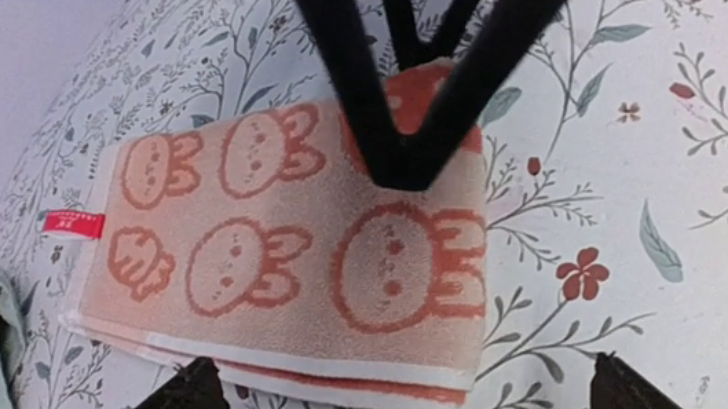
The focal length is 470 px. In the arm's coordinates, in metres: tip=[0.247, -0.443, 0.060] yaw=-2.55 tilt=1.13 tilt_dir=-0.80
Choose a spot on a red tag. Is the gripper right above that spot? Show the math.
Red tag: at (72, 222)
Where the gripper would land: (462, 406)
Gap right in the picture: about -0.219 m
Gap up in the picture: about 0.088 m
Picture right, in the arm's axes = (cos(yaw), sin(yaw)) = (cos(-2.55), sin(-2.55)) = (-0.830, -0.558)
Picture up, in the arm's axes = (-sin(yaw), cos(yaw)) = (0.558, -0.830)
Move = gap right * picture right + gap up * picture up = -0.219 * (-0.830, -0.558) + 0.088 * (0.558, -0.830) = (0.231, 0.049) m
Target = tip + move = (0.247, -0.443) + (0.231, 0.049) = (0.478, -0.394) m
Distance to move = sqrt(0.231^2 + 0.049^2) = 0.236 m
Lined up (within 0.02 m)? 0.236 >= 0.02, so no
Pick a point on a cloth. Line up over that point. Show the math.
Cloth: at (252, 252)
Where the gripper would land: (462, 406)
Gap right in the picture: about -0.087 m
Gap up in the picture: about 0.064 m
Picture right, in the arm's axes = (cos(yaw), sin(yaw)) = (cos(-2.55), sin(-2.55)) = (-0.830, -0.558)
Picture up, in the arm's axes = (-sin(yaw), cos(yaw)) = (0.558, -0.830)
Move = gap right * picture right + gap up * picture up = -0.087 * (-0.830, -0.558) + 0.064 * (0.558, -0.830) = (0.108, -0.005) m
Target = tip + move = (0.247, -0.443) + (0.108, -0.005) = (0.355, -0.448) m
Distance to move = sqrt(0.108^2 + (-0.005)^2) = 0.108 m
Lined up before moving (within 0.02 m)? 0.108 >= 0.02, so no
